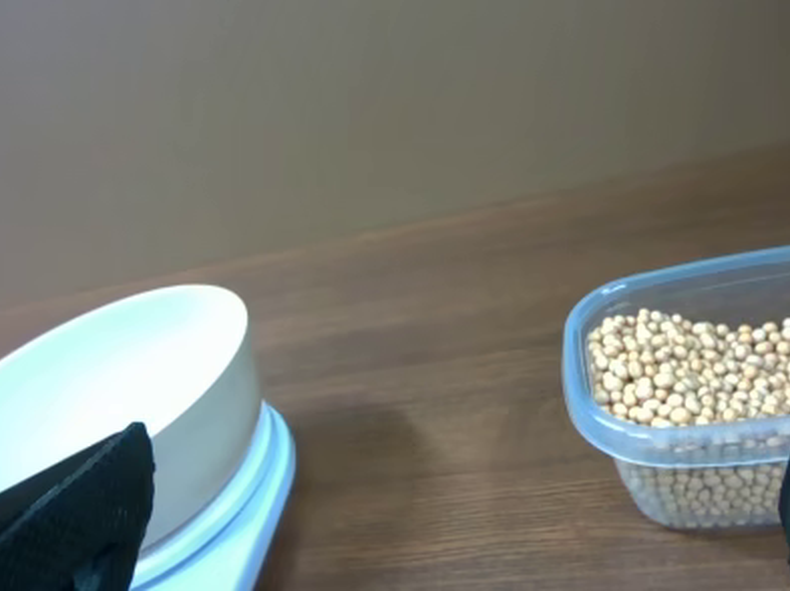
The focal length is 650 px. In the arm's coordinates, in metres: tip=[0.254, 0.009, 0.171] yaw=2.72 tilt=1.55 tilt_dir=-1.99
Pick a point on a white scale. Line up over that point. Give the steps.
White scale: at (206, 559)
Going straight down, the gripper lands: below the image
Gap right in the image ≈ -0.168 m
Gap up in the image ≈ 0.132 m
Image right, in the arm's axes = (cos(yaw), sin(yaw)) = (cos(2.72), sin(2.72)) = (-0.912, 0.409)
Image up, in the arm's axes = (-sin(yaw), cos(yaw)) = (-0.409, -0.912)
Move = gap right × image right + gap up × image up = -0.168 × (-0.912, 0.409) + 0.132 × (-0.409, -0.912) = (0.099, -0.189) m
New position = tip + move = (0.254, 0.009) + (0.099, -0.189) = (0.353, -0.180) m
Length of the move = √(0.099² + (-0.189)²) = 0.213 m
Lined up already (within 0.02 m)? 0.213 ≥ 0.02, so no
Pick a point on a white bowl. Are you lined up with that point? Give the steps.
White bowl: at (147, 360)
Going straight down, the gripper lands: below the image
Gap right in the image ≈ -0.232 m
Gap up in the image ≈ 0.248 m
Image right, in the arm's axes = (cos(yaw), sin(yaw)) = (cos(2.72), sin(2.72)) = (-0.912, 0.409)
Image up, in the arm's axes = (-sin(yaw), cos(yaw)) = (-0.409, -0.912)
Move = gap right × image right + gap up × image up = -0.232 × (-0.912, 0.409) + 0.248 × (-0.409, -0.912) = (0.110, -0.321) m
New position = tip + move = (0.254, 0.009) + (0.110, -0.321) = (0.364, -0.312) m
Length of the move = √(0.110² + (-0.321)²) = 0.339 m
Lined up (within 0.02 m)? 0.339 ≥ 0.02, so no
